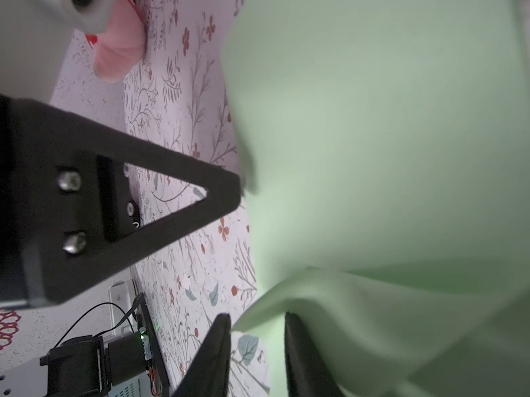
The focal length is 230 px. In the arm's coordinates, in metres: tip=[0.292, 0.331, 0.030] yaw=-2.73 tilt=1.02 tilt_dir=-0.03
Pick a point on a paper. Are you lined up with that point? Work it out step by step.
Paper: at (392, 141)
Going straight down, the gripper lands at: (274, 319)
Offset right in the picture ≈ 0.046 m
Offset up in the picture ≈ 0.067 m
Picture right, in the arm's axes = (cos(yaw), sin(yaw)) = (cos(-2.73), sin(-2.73)) = (-0.916, -0.400)
Picture up, in the arm's axes = (-sin(yaw), cos(yaw)) = (0.400, -0.916)
Move = offset right × picture right + offset up × picture up = 0.046 × (-0.916, -0.400) + 0.067 × (0.400, -0.916) = (-0.015, -0.080) m
Target = tip + move = (0.292, 0.331) + (-0.015, -0.080) = (0.277, 0.251) m
Length of the move = √((-0.015)² + (-0.080)²) = 0.081 m
Lined up (within 0.02 m)? 0.081 ≥ 0.02, so no
